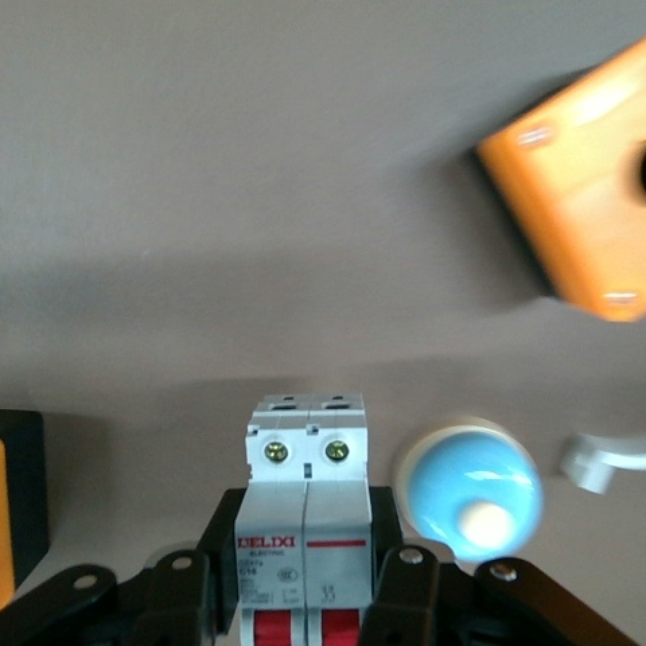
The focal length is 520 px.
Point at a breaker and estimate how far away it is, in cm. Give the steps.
Position in the image: (304, 517)
Edge pixels: (237, 520), (370, 520)
Apparent size = 370 - 237 = 133 px
Real size ≈ 3.5 cm
Distance = focal length · real size / apparent size = 520 · 3.5 / 133 = 13.7 cm
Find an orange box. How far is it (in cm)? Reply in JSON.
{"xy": [633, 178], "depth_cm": 16.9}
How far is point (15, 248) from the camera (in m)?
0.23
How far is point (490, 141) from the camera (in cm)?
18.4
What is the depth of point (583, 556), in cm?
26.7
